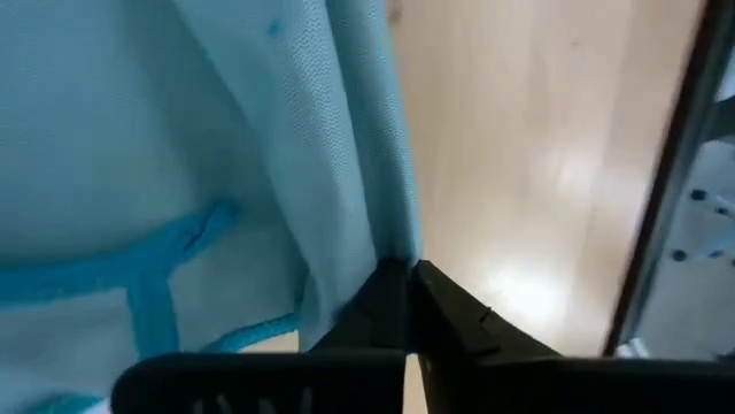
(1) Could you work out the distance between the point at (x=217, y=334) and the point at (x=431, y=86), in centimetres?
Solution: Approximately 9.5 cm.
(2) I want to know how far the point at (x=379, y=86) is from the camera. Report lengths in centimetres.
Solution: Approximately 9.5 cm.
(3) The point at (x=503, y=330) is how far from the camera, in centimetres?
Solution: Approximately 6.2 cm.
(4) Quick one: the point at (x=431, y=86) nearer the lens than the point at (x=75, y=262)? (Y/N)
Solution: N.
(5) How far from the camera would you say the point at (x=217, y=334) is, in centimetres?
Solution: Approximately 10.8 cm.
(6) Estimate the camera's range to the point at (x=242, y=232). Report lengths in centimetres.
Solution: Approximately 10.1 cm.
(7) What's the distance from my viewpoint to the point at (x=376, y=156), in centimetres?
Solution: Approximately 10.1 cm.
